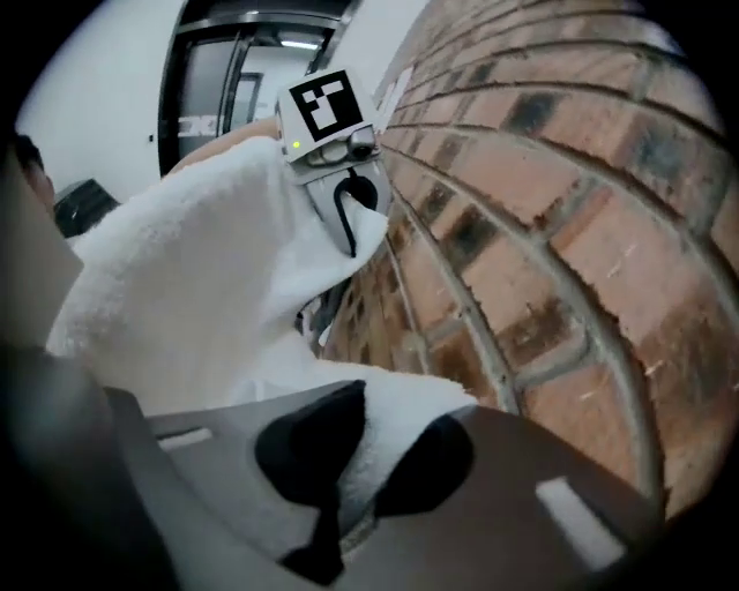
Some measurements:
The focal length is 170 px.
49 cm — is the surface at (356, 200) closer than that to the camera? Yes
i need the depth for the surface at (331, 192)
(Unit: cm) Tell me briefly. The surface at (331, 192) appears at a camera distance of 17.0 cm.
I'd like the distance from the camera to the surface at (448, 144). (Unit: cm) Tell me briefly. The camera sees the surface at (448, 144) at a depth of 17.2 cm.
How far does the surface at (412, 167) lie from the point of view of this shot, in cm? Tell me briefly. Along the camera's viewing axis, the surface at (412, 167) is 25.3 cm out.
